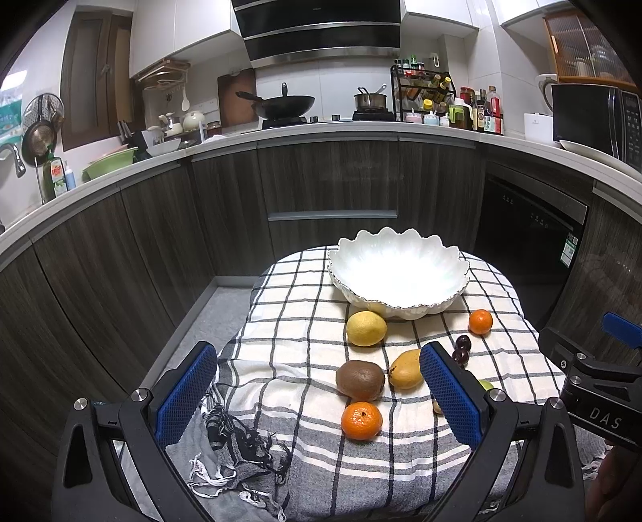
please estimate depth for the spot at pixel (291, 248) 1186 millimeters
From this vantage point, how far off is the spot at pixel (272, 165)? 975 millimeters
I'd like to know the distance between the spot at pixel (111, 343) and the spot at pixel (332, 450). 803 millimeters
What distance separates the spot at pixel (410, 212) from the camera? 1015 millimeters
Is the distance from the camera to the spot at pixel (111, 343) smaller than the distance from the camera to the spot at pixel (419, 131)? (yes/no) yes
Distance, the spot at pixel (410, 212) to the spot at pixel (291, 248)? 581 millimeters
